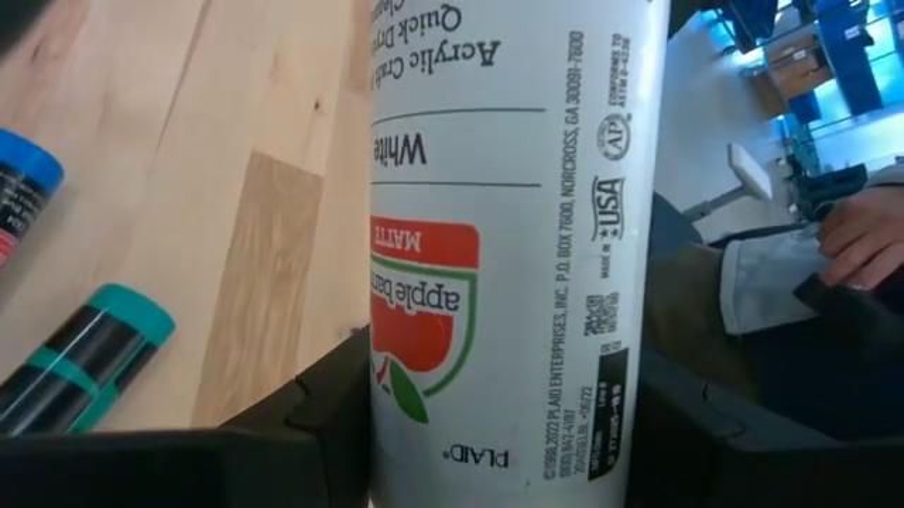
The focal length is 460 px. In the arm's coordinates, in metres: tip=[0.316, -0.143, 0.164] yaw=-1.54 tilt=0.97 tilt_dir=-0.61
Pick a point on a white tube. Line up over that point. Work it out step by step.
White tube: at (516, 82)
Spot straight below the gripper: (248, 391)
Gap right in the picture ≈ -0.043 m (measured in the arm's xy plane; from this camera angle, the point appears right of the landing spot)
Gap up in the picture ≈ 0.019 m
Picture right, in the arm's axes = (cos(yaw), sin(yaw)) = (cos(-1.54), sin(-1.54)) = (0.031, -1.000)
Picture up, in the arm's axes = (-sin(yaw), cos(yaw)) = (1.000, 0.031)
Move = gap right × picture right + gap up × picture up = -0.043 × (0.031, -1.000) + 0.019 × (1.000, 0.031) = (0.018, 0.044) m
Target = tip + move = (0.316, -0.143) + (0.018, 0.044) = (0.334, -0.099) m
Length of the move = √(0.018² + 0.044²) = 0.048 m
Lined up before moving (within 0.02 m)? 0.048 ≥ 0.02, so no
